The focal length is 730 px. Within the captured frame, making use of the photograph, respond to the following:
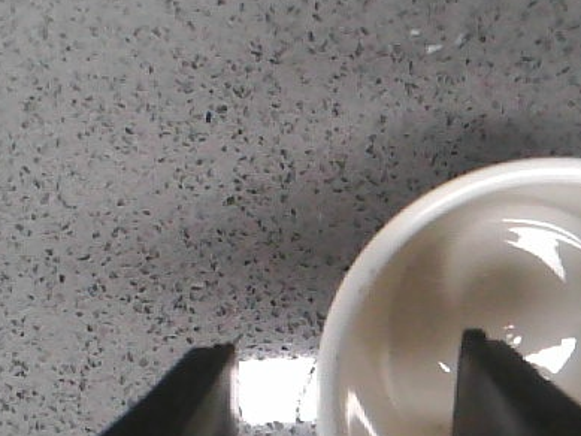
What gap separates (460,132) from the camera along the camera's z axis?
22.9 centimetres

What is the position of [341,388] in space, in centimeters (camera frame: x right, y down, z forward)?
(1.1, 3.6, 15.2)

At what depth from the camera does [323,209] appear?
23.6 centimetres

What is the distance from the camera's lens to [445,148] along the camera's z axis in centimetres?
23.0

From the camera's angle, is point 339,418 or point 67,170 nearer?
point 339,418

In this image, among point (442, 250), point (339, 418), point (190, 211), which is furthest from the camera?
point (190, 211)

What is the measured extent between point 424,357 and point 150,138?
115 mm

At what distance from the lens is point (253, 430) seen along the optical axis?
0.782 feet

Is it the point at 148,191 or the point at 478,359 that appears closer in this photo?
the point at 478,359

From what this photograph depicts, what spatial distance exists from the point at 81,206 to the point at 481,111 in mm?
136

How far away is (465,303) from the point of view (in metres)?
0.224

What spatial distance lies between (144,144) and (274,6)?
6.3cm

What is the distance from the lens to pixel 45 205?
25.5 cm

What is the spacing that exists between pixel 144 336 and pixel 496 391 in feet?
0.548

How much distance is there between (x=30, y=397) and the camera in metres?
0.254

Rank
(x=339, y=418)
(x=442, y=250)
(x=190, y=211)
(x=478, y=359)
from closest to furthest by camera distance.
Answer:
(x=478, y=359)
(x=339, y=418)
(x=442, y=250)
(x=190, y=211)

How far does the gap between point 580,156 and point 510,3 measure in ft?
0.173

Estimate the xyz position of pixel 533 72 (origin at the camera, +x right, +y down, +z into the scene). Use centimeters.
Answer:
(7.6, -4.6, 22.5)

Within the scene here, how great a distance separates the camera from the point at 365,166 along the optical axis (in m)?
0.234

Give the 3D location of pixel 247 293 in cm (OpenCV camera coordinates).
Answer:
(-1.4, 2.5, 24.0)

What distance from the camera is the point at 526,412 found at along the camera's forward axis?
0.091m

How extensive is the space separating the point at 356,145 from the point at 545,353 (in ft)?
0.286
